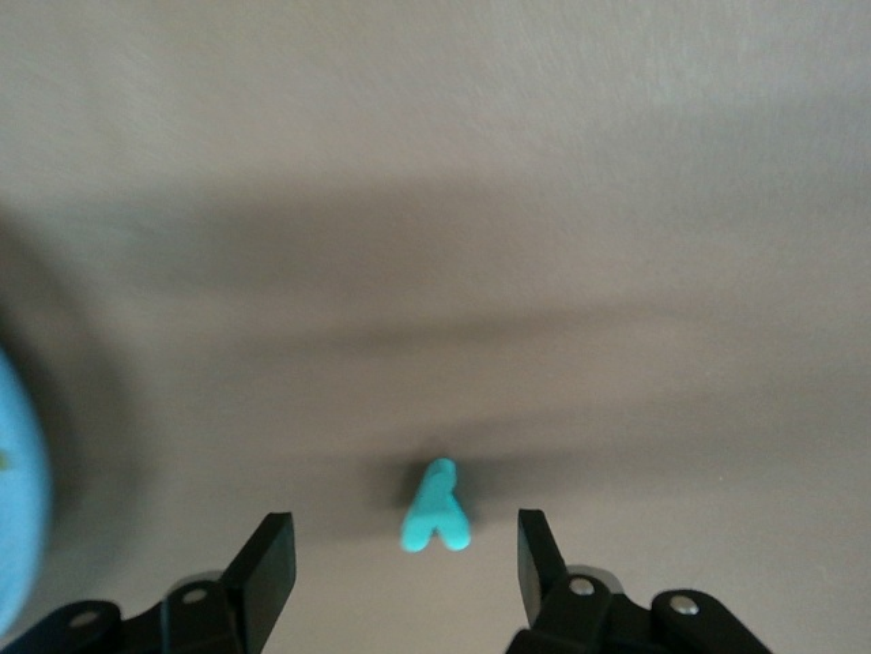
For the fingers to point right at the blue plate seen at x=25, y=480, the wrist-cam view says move up.
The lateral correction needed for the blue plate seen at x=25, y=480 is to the left.
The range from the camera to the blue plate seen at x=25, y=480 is 15.7cm.
